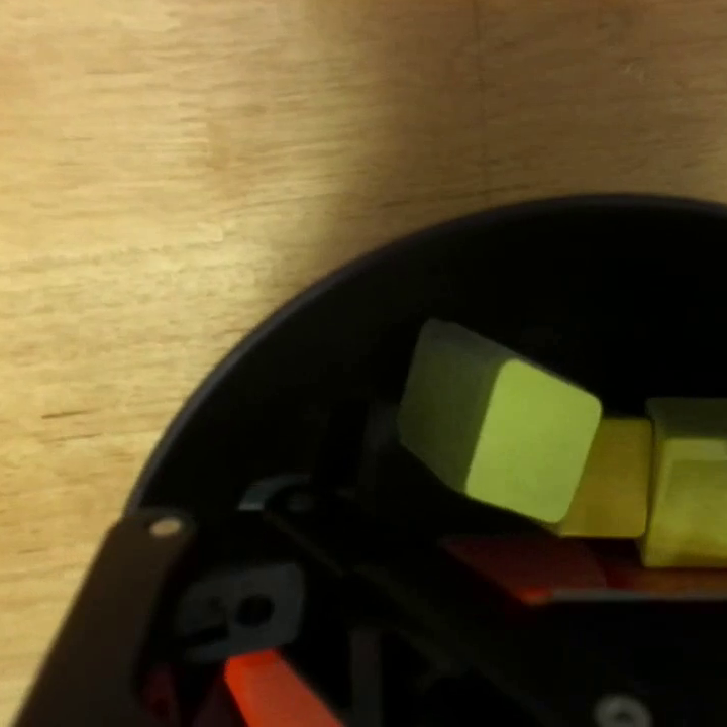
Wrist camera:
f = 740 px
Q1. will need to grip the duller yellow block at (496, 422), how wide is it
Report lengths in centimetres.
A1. Approx. 2.7 centimeters.

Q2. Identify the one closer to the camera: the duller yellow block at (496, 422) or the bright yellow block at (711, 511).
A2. The duller yellow block.

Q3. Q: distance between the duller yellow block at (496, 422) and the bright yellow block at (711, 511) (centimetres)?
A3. Approx. 6.1 centimeters.

